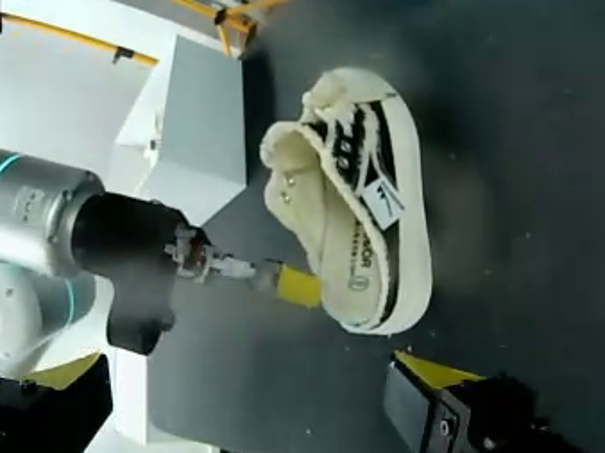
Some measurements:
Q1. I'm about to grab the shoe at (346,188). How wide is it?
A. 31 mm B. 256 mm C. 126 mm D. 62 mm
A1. C. 126 mm

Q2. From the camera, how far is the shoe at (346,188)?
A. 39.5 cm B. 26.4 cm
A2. B. 26.4 cm

